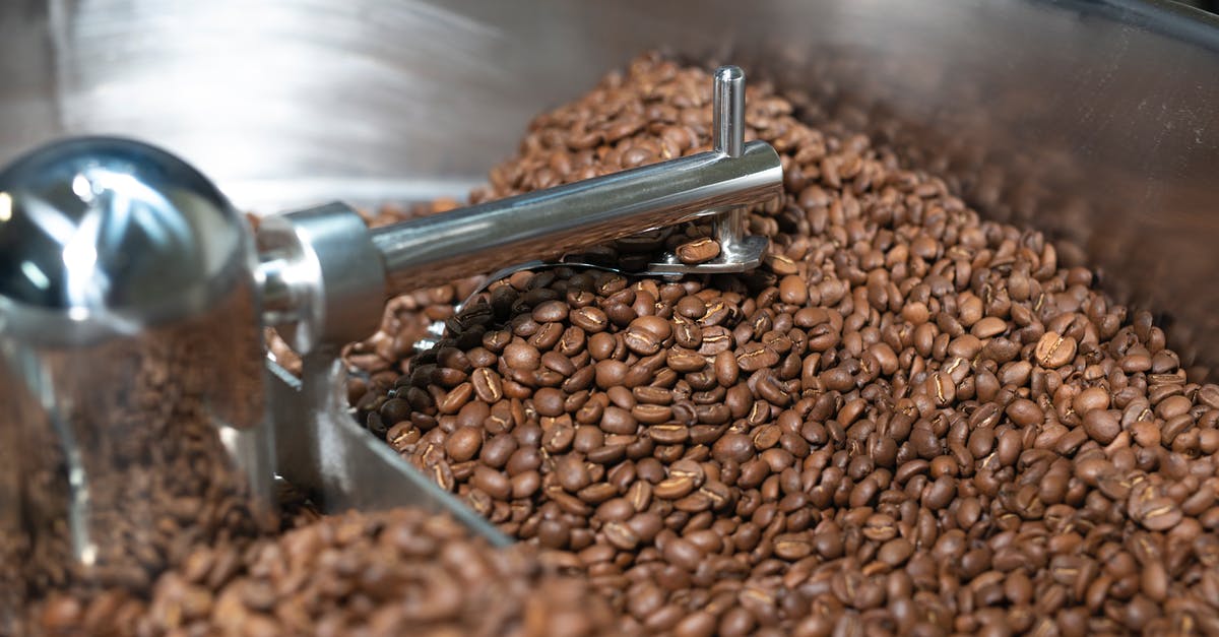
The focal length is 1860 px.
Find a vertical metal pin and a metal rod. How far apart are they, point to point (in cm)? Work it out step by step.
Vertical metal pin: pixel (727, 146), depth ≈ 53.8 cm
Metal rod: pixel (573, 217), depth ≈ 50.5 cm
Gap in the image plane ≈ 5.0 cm
Depth gap = 53.8 - 50.5 = 3.3 cm
Distance = √(gap in the image plane² + depth gap²) = √(5.0² + 3.3²) = 6.0 cm
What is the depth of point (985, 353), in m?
0.559
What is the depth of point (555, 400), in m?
0.511
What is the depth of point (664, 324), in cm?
52.3
